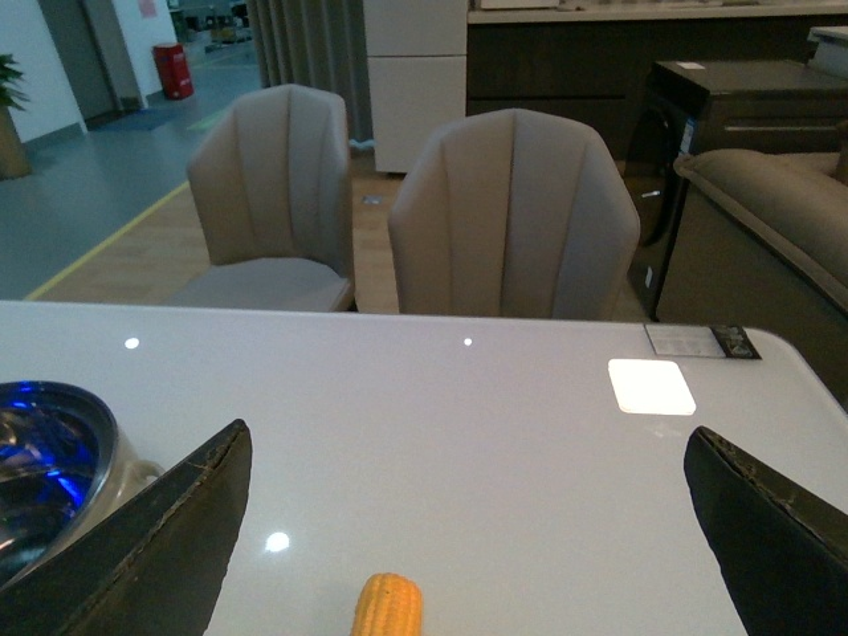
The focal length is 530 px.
Operator: Along the line the hand is pointing, how far ahead of the fingertips does the corn lie?
Options: 24.2 cm | 14.7 cm
Robot: 14.7 cm
Operator: Find the left/right offset of the corn relative to the tips of the gripper.
Options: left 3.2 cm | right 3.2 cm
Robot: left 3.2 cm
